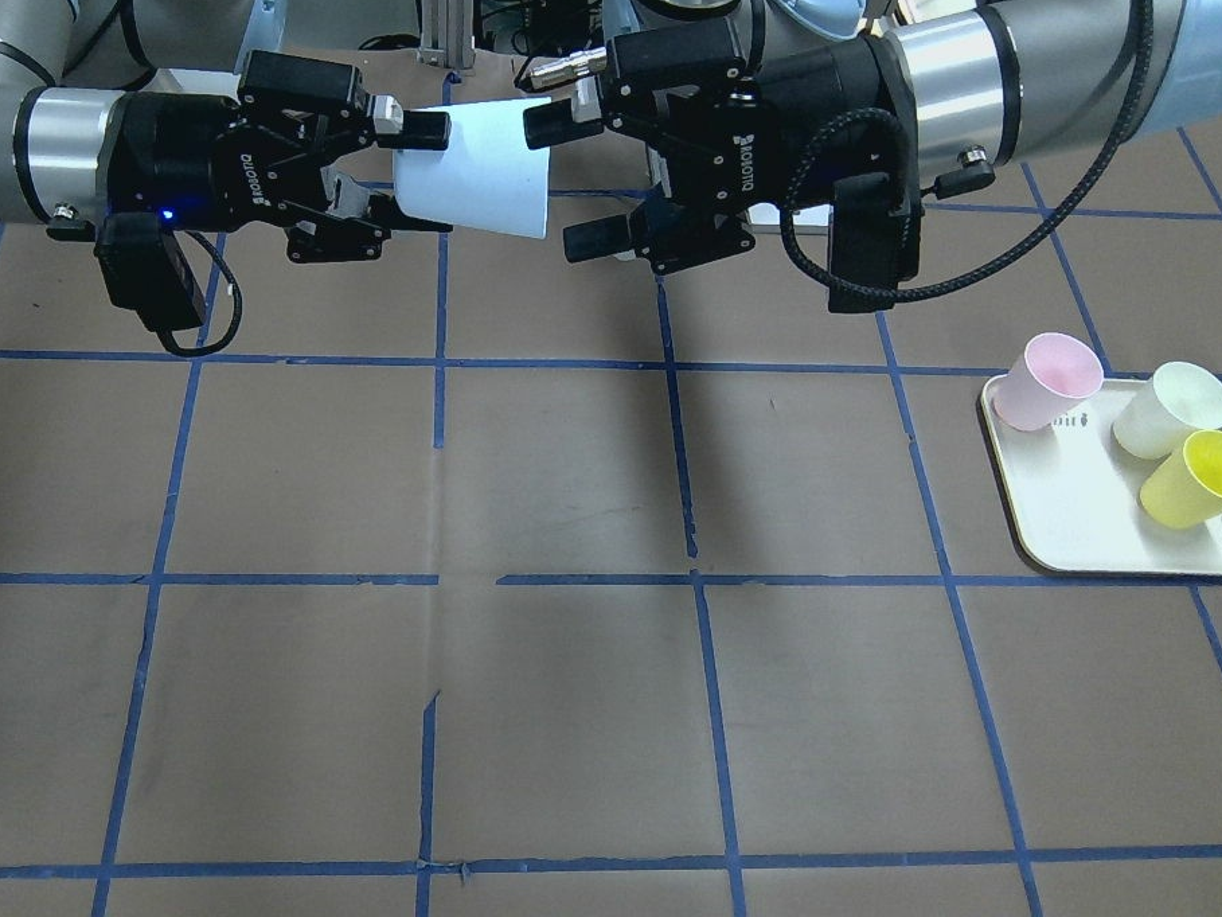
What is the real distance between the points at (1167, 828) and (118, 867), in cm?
84.3
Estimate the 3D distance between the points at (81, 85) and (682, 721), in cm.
87.0
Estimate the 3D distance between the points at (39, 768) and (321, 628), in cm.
24.6
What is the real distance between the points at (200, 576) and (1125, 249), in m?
1.084
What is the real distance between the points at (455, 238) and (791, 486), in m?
0.452
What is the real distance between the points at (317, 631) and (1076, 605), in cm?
69.5
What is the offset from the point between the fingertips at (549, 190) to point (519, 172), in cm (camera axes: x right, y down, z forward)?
-1.6, -1.0, 0.4
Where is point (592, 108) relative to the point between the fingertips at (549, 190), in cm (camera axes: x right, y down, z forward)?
1.8, -2.3, -5.6
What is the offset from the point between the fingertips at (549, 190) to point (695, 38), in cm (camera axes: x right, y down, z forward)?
6.3, -4.9, -7.3
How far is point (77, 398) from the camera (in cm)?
93.1
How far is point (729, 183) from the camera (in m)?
0.479
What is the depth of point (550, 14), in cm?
226.3
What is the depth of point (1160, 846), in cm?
76.7
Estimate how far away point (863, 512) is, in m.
0.905
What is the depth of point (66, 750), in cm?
76.3
